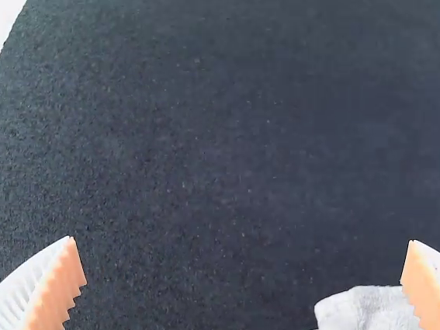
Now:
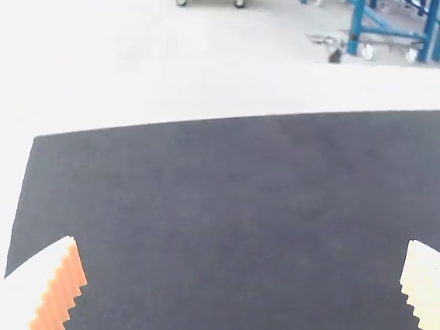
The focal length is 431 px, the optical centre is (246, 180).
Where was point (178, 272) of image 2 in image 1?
[266, 19]
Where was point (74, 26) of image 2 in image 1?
out of view
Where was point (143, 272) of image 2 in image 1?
[217, 12]
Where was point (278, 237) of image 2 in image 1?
[388, 16]
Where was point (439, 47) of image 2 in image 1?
out of view
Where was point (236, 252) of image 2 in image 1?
[340, 15]
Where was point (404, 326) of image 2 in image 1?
out of view
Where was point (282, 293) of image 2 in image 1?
[397, 72]
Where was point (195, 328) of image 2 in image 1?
[288, 85]
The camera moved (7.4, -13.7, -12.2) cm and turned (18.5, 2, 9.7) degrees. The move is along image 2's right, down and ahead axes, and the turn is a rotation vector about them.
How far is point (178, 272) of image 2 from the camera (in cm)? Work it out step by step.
Match in image 1: (266, 19)
Lens distortion: too large to triangulate
Estimated depth: about 51.5 cm
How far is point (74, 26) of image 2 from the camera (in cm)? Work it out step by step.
Match in image 1: out of view, so can't triangulate
Estimated depth: about 302.3 cm
